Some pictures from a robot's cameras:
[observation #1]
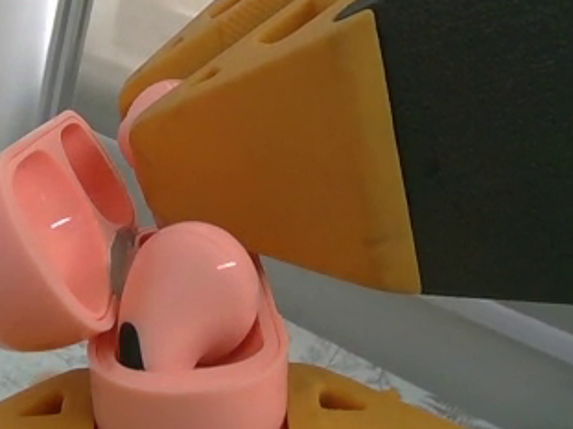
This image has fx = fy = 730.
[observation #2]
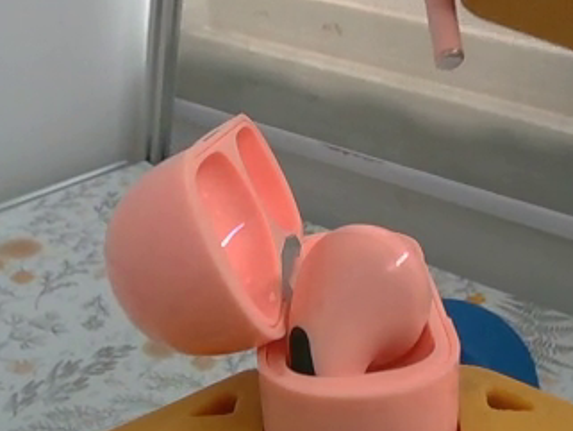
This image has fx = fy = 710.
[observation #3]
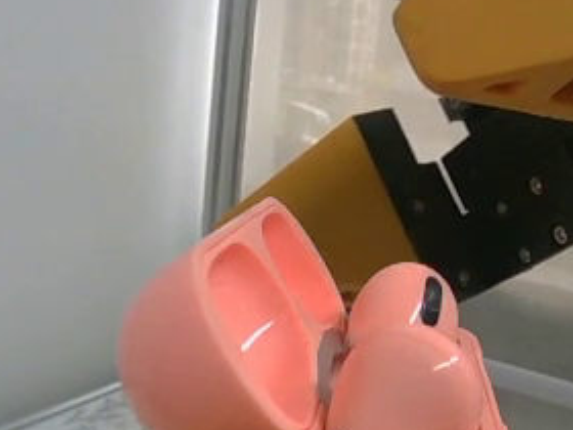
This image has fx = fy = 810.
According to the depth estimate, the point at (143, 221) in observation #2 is 0.067 m from the camera.
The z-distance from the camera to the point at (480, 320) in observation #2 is 0.617 m.
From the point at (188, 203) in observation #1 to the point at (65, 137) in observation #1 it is 0.020 m.
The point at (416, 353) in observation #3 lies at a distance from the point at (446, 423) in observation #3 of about 0.007 m.
